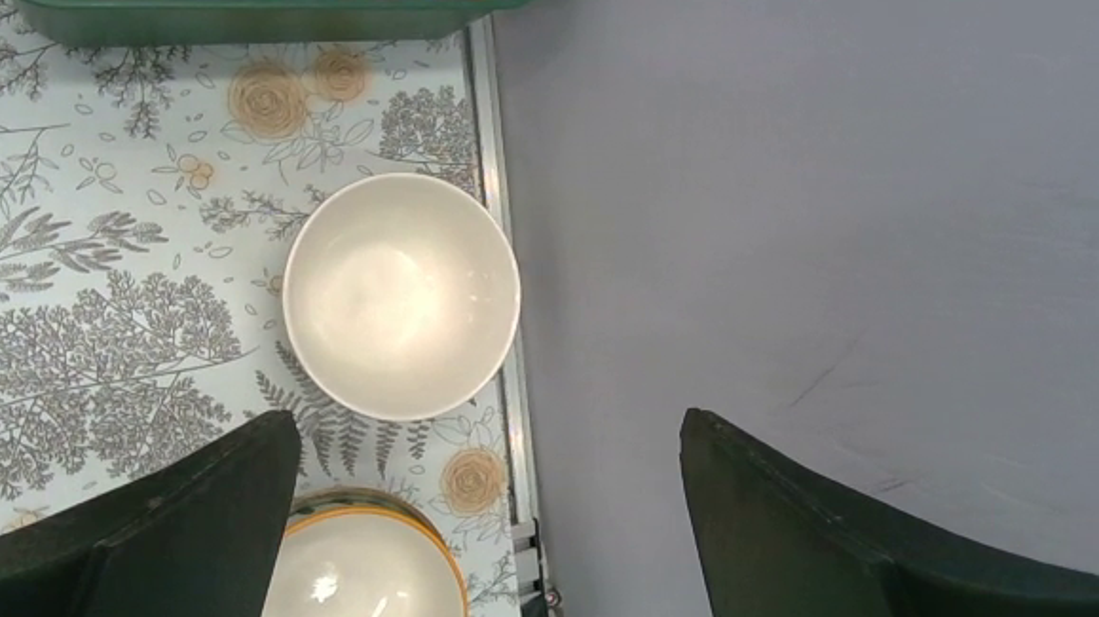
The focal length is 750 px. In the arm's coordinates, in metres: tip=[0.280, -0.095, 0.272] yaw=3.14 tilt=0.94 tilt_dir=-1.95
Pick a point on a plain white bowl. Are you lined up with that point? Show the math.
Plain white bowl: pixel (403, 272)
Going straight down, the gripper lands at: (265, 356)
Gap right in the image: about 0.074 m
Gap up in the image: about 0.044 m
Image right, in the arm's axes = (cos(yaw), sin(yaw)) = (cos(3.14), sin(3.14)) = (-1.000, 0.002)
Image up, in the arm's axes = (-sin(yaw), cos(yaw)) = (-0.002, -1.000)
Move = gap right * image right + gap up * image up = 0.074 * (-1.000, 0.002) + 0.044 * (-0.002, -1.000) = (-0.074, -0.044) m
Target = tip + move = (0.280, -0.095) + (-0.074, -0.044) = (0.206, -0.139) m
Distance to move = sqrt((-0.074)^2 + (-0.044)^2) = 0.086 m
Lined up (within 0.02 m)? 0.086 >= 0.02, so no
